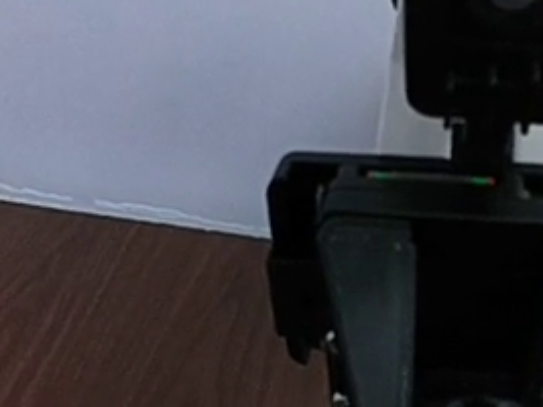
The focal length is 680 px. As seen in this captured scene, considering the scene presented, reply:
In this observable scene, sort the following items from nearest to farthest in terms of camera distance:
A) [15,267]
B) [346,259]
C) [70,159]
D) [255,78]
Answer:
[346,259] < [15,267] < [255,78] < [70,159]

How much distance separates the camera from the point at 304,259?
0.168m

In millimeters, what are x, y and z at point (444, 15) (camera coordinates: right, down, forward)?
(27, -30, 105)

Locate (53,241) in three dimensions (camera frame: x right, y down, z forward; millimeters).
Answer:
(-230, 38, 699)

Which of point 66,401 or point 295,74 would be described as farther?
point 295,74

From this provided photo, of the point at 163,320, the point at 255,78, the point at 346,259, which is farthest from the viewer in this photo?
the point at 255,78

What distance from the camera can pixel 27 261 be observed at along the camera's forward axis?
667mm

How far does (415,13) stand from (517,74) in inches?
0.85

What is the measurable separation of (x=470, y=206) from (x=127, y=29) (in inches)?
24.49

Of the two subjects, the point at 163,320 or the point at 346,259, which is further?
the point at 163,320

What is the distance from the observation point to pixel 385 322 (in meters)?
0.127

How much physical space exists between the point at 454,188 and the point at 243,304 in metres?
0.482

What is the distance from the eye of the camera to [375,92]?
677mm

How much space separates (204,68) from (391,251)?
1.955 ft

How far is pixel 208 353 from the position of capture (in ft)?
1.844

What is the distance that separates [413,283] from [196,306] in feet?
1.639

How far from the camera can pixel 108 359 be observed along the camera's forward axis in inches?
21.78

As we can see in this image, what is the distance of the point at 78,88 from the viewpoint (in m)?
0.749

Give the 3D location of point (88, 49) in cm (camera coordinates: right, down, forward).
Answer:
(-20.4, -16.4, 72.4)

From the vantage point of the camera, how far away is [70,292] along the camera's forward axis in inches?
24.74

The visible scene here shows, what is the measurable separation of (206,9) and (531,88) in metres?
0.599

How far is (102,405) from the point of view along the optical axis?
50.8 centimetres

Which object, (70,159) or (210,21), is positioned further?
(70,159)
